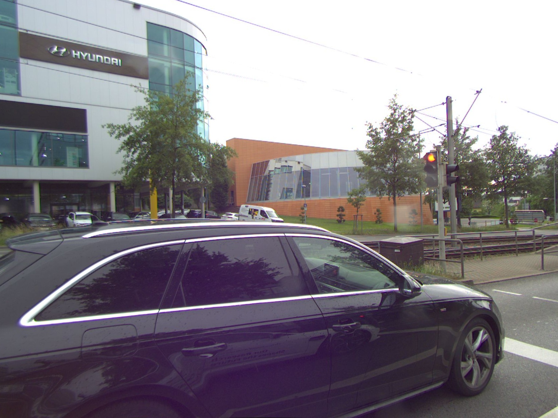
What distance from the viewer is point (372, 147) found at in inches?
1433

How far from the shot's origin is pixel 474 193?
51297 mm

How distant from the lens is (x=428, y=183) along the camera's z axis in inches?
333

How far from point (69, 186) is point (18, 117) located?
63.4 ft

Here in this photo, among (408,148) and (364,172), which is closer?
(408,148)

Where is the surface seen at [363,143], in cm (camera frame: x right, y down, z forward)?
(974, -728, 4013)

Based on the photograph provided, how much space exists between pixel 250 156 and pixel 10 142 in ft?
136

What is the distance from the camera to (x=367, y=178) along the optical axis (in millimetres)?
36064

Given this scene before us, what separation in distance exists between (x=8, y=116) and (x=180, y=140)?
1589cm

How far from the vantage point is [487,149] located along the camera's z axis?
165 feet

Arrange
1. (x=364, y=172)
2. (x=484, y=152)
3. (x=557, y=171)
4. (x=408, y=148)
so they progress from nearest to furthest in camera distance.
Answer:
(x=408, y=148) → (x=364, y=172) → (x=484, y=152) → (x=557, y=171)

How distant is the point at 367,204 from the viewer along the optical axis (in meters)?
53.3

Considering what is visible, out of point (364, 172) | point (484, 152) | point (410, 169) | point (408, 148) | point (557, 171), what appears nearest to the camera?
point (410, 169)

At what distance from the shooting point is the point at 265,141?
6730 cm

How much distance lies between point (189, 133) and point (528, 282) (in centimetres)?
2028

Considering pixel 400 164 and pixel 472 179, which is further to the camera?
pixel 472 179

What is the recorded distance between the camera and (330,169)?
6286 centimetres

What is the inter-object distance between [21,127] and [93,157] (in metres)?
5.72

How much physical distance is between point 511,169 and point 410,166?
963 inches

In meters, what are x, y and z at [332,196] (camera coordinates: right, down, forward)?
(8.26, -1.77, 53.74)

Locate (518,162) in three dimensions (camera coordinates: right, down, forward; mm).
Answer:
(33654, -6253, 49856)

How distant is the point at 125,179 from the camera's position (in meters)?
21.8

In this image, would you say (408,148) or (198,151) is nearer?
(198,151)
